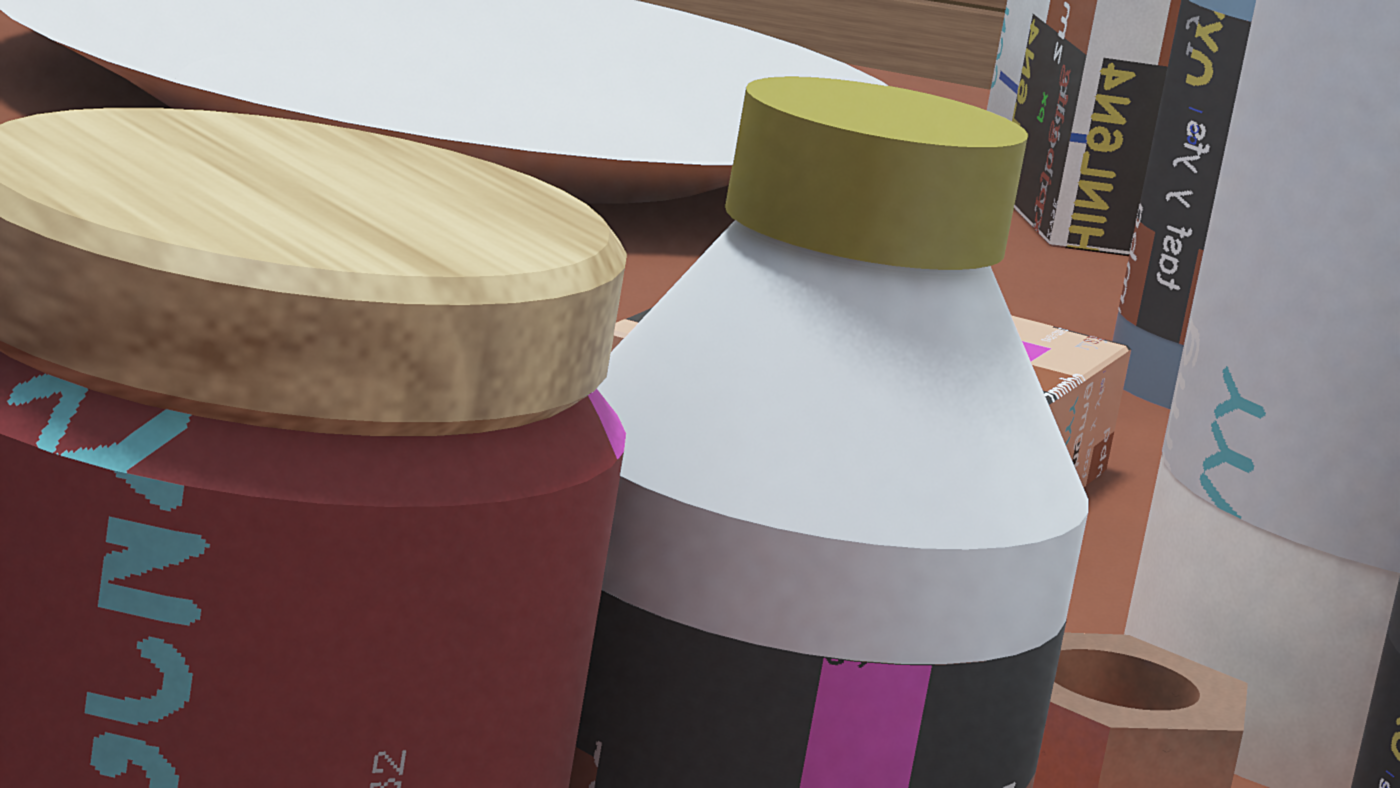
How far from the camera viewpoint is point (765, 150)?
13.96 inches

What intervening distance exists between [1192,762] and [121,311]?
24.7cm

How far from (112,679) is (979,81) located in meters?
1.618

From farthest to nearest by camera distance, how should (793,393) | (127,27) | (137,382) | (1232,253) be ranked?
(127,27), (1232,253), (793,393), (137,382)

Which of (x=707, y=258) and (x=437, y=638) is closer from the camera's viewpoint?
(x=437, y=638)

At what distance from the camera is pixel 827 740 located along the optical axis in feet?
1.149

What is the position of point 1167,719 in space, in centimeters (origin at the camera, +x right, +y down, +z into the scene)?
(6.9, 4.8, 50.9)

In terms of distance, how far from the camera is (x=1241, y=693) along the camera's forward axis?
0.526 meters

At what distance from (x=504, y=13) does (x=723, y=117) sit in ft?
0.308

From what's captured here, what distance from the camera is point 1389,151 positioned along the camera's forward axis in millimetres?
522

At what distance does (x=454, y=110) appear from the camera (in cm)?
93.5

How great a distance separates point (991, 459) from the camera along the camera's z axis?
1.159 feet

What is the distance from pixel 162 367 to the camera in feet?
0.997

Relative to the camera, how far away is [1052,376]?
0.666m

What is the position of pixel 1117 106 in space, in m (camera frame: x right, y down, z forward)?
(0.109, -0.075, 0.903)

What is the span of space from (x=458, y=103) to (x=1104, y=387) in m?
0.307

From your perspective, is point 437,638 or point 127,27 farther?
point 127,27
